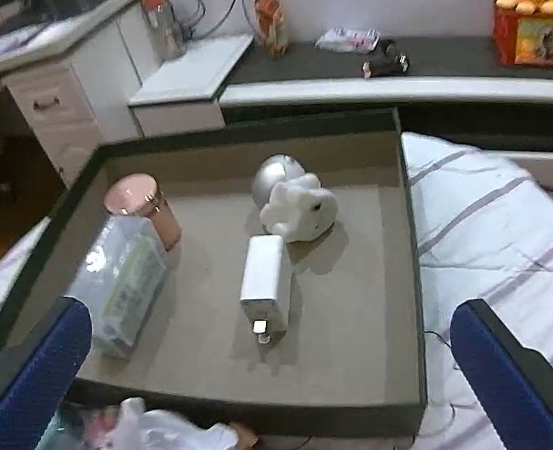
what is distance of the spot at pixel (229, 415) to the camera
204 mm
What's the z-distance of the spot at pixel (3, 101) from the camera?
1957 mm
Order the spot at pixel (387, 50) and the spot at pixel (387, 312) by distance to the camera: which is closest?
The spot at pixel (387, 312)
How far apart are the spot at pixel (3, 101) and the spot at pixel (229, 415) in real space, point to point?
2413 mm
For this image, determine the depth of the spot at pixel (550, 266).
251 mm
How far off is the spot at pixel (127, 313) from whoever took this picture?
270 mm
